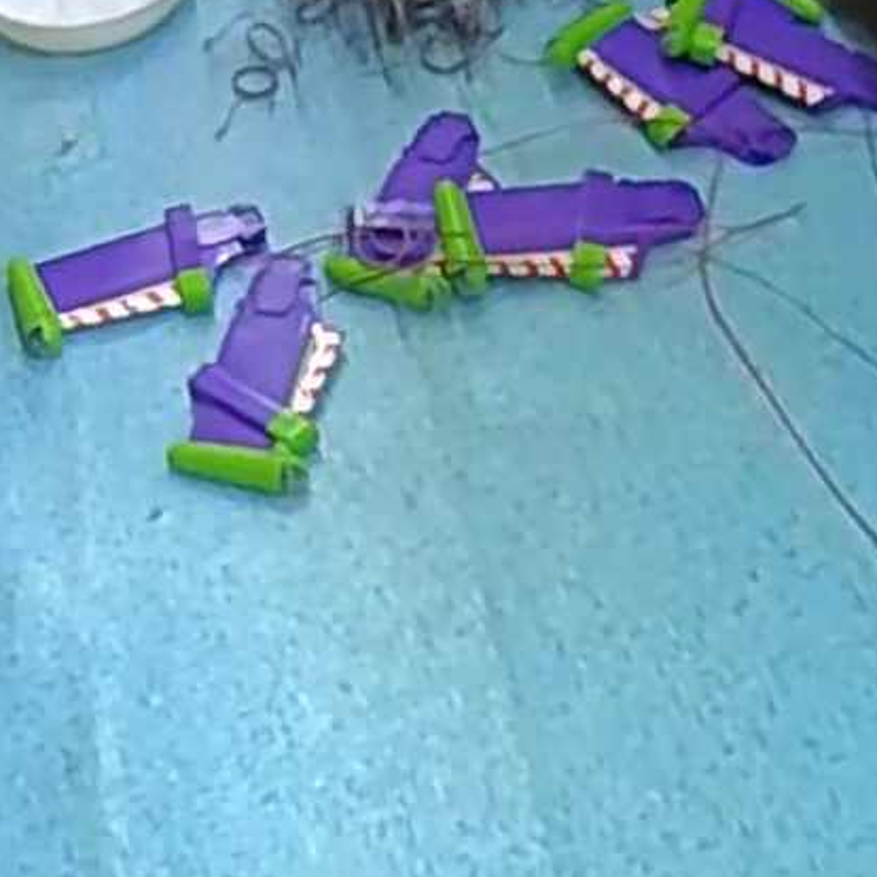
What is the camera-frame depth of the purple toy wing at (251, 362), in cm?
51.1
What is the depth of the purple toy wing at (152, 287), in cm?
54.5
